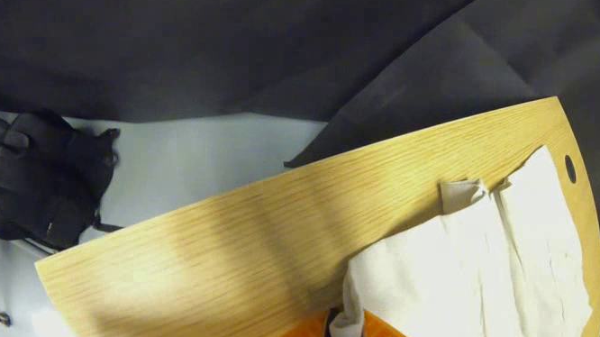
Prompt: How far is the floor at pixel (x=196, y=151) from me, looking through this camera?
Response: Its depth is about 86.4 centimetres.

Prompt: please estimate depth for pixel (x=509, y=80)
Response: Depth: 44.8 centimetres.

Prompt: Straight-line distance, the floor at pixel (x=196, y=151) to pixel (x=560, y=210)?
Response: Estimated: 90.7 centimetres.

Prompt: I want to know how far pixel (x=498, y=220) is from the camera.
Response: Maybe 19.6 centimetres.

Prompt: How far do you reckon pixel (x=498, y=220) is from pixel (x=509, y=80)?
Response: That's roughly 44.1 centimetres.

